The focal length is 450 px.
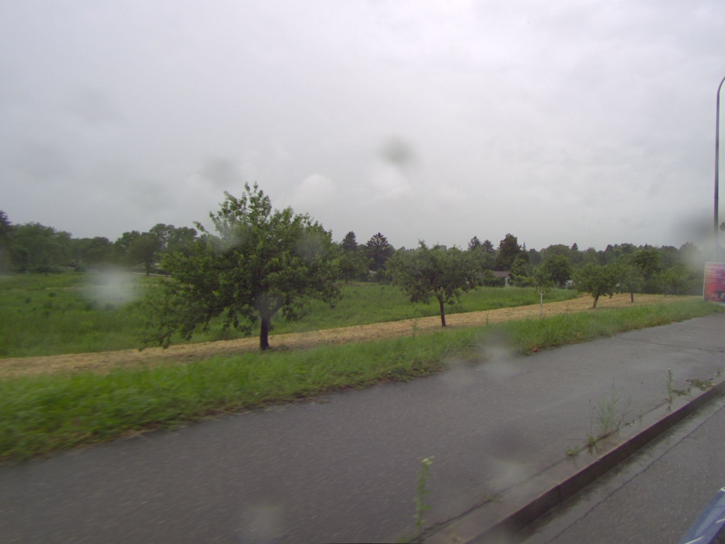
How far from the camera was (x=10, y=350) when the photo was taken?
72.2 feet

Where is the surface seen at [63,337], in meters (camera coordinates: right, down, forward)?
(-16.48, 3.45, 25.26)

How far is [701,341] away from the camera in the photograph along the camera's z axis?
8.43 meters

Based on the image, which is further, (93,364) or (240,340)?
(240,340)

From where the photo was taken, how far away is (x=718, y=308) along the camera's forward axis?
14.7 meters

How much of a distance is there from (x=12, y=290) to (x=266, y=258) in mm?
65875

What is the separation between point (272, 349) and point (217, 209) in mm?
5660

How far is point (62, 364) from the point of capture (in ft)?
57.2

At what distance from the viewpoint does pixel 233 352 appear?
18299 mm

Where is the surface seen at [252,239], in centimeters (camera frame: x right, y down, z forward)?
(-399, -113, 1639)

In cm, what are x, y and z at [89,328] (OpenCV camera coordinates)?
(-1600, 321, 2687)

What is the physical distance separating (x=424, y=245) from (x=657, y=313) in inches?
527

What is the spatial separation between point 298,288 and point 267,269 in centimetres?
143

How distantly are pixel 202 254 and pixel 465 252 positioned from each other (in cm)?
1326

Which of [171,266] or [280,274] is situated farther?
[171,266]

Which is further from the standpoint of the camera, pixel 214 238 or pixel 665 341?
pixel 214 238

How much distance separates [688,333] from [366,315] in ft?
97.6

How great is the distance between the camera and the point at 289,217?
715 inches

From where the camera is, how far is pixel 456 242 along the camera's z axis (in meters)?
24.7

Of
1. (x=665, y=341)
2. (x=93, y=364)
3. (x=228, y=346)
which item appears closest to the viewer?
(x=665, y=341)

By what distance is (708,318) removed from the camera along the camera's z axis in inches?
482

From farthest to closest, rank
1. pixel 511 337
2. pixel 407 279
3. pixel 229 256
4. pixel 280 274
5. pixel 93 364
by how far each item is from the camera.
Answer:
pixel 407 279 → pixel 93 364 → pixel 229 256 → pixel 280 274 → pixel 511 337

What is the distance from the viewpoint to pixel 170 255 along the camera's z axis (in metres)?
16.6
